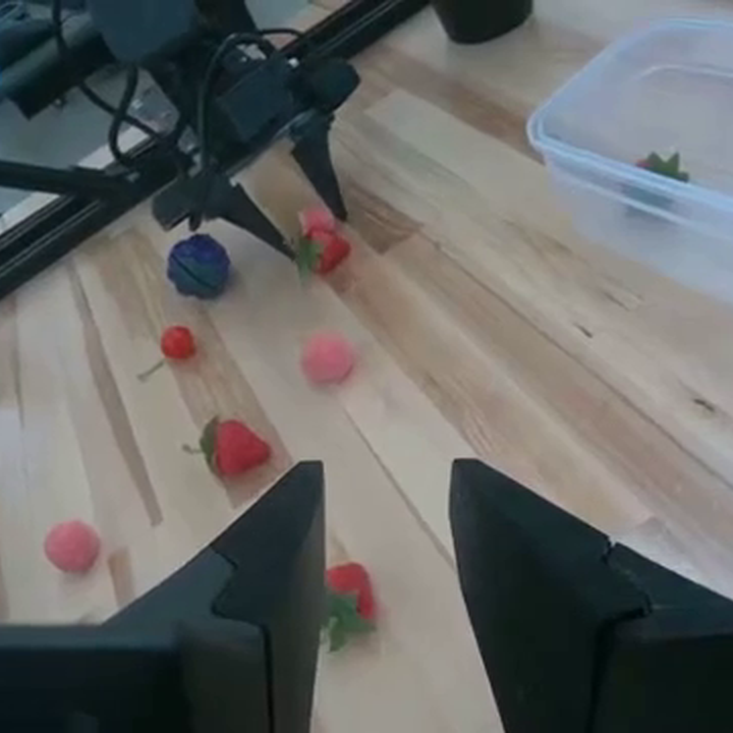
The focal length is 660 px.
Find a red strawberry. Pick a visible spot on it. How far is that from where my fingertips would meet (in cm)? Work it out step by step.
Where the fingertips would meet: pixel (390, 483), depth ≈ 10.9 cm
Red strawberry: pixel (235, 450), depth ≈ 40.2 cm
Forward = object depth - fingertip depth = 40.2 - 10.9 = 29.3 cm
Right of the fingertips ≈ -6.6 cm
Down from the fingertips ≈ 3.0 cm
Straight-line distance = sqrt(forward^2 + right^2 + down^2) = sqrt(29.3^2 + (-6.6)^2 + 3.0^2) = 30.2 cm
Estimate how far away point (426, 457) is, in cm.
37.2
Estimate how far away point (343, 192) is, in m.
0.556
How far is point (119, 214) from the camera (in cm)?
68.2
